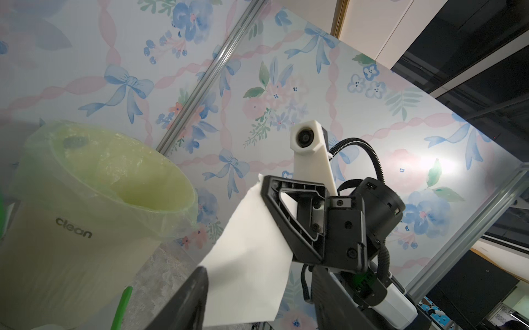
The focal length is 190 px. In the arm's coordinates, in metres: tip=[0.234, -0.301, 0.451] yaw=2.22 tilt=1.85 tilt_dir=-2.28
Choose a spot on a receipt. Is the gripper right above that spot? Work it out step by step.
Receipt: at (251, 251)
Spot straight below the gripper: (231, 312)
Gap right in the image ≈ -0.005 m (measured in the arm's xy plane; from this camera angle, the point appears right of the landing spot)
Gap up in the image ≈ 0.019 m
Image right, in the arm's axes = (cos(yaw), sin(yaw)) = (cos(2.22), sin(2.22)) = (-0.605, 0.797)
Image up, in the arm's axes = (-sin(yaw), cos(yaw)) = (-0.797, -0.605)
Move = gap right · image right + gap up · image up = -0.005 · (-0.605, 0.797) + 0.019 · (-0.797, -0.605) = (-0.012, -0.015) m
New position = tip + move = (0.234, -0.301) + (-0.012, -0.015) = (0.222, -0.316) m
Distance to move = √((-0.012)² + (-0.015)²) = 0.019 m
Lined up (within 0.02 m)? 0.019 < 0.02, so yes
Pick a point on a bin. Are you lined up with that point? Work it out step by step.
Bin: at (86, 205)
Spot straight below the gripper: (231, 312)
Gap right in the image ≈ -0.183 m
Gap up in the image ≈ 0.162 m
Image right, in the arm's axes = (cos(yaw), sin(yaw)) = (cos(2.22), sin(2.22)) = (-0.605, 0.797)
Image up, in the arm's axes = (-sin(yaw), cos(yaw)) = (-0.797, -0.605)
Move = gap right · image right + gap up · image up = -0.183 · (-0.605, 0.797) + 0.162 · (-0.797, -0.605) = (-0.018, -0.244) m
New position = tip + move = (0.234, -0.301) + (-0.018, -0.244) = (0.216, -0.545) m
Distance to move = √((-0.018)² + (-0.244)²) = 0.245 m
Lined up (within 0.02 m)? 0.245 ≥ 0.02, so no
